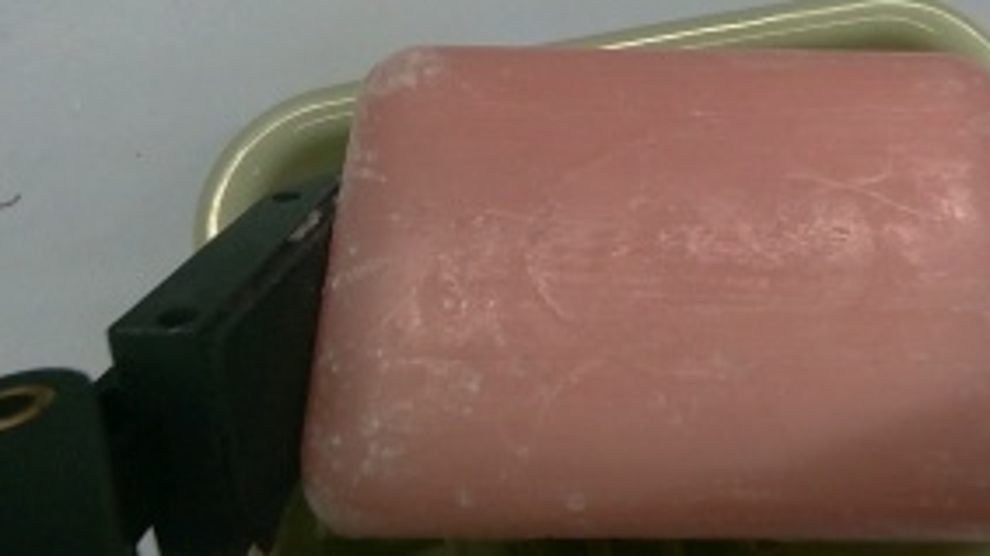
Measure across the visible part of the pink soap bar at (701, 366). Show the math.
Physical size ≈ 4.7 cm
Edge pixels: (701, 54), (701, 536)
Size in the image = 536 - 54 = 482 px
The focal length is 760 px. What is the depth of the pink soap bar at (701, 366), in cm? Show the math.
Distance from the camera = focal length * physical size / size in the image = 760 * 4.7 / 482 = 7.4 cm
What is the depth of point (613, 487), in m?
0.064
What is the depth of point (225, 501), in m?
0.065
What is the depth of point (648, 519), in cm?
6.5
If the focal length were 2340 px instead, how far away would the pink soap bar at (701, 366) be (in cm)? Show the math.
Distance from the camera = focal length * physical size / size in the image = 2340 * 4.7 / 482 = 22.8 cm
